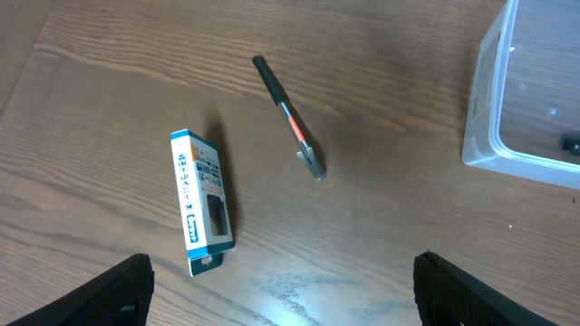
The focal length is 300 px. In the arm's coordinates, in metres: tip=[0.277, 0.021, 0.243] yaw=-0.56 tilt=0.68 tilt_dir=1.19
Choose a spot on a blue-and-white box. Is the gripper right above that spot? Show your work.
Blue-and-white box: at (196, 161)
Where the gripper would land: (321, 239)
Offset right in the picture ≈ -0.127 m
Offset up in the picture ≈ 0.080 m
Picture right, in the arm's axes = (cos(yaw), sin(yaw)) = (cos(-0.56), sin(-0.56)) = (0.847, -0.531)
Picture up, in the arm's axes = (-sin(yaw), cos(yaw)) = (0.531, 0.847)
Move = offset right × picture right + offset up × picture up = -0.127 × (0.847, -0.531) + 0.080 × (0.531, 0.847) = (-0.065, 0.135) m
Target = tip + move = (0.277, 0.021) + (-0.065, 0.135) = (0.212, 0.156) m
Distance to move = √((-0.065)² + 0.135²) = 0.150 m
Lined up (within 0.02 m)? 0.150 ≥ 0.02, so no
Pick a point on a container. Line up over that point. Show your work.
Container: at (522, 127)
Where the gripper would land: (321, 239)
Offset right in the picture ≈ 0.231 m
Offset up in the picture ≈ 0.127 m
Picture right, in the arm's axes = (cos(yaw), sin(yaw)) = (cos(-0.56), sin(-0.56)) = (0.847, -0.531)
Picture up, in the arm's axes = (-sin(yaw), cos(yaw)) = (0.531, 0.847)
Move = offset right × picture right + offset up × picture up = 0.231 × (0.847, -0.531) + 0.127 × (0.531, 0.847) = (0.263, -0.015) m
Target = tip + move = (0.277, 0.021) + (0.263, -0.015) = (0.540, 0.006) m
Distance to move = √(0.263² + (-0.015)²) = 0.263 m
Already lined up (within 0.02 m)? 0.263 ≥ 0.02, so no
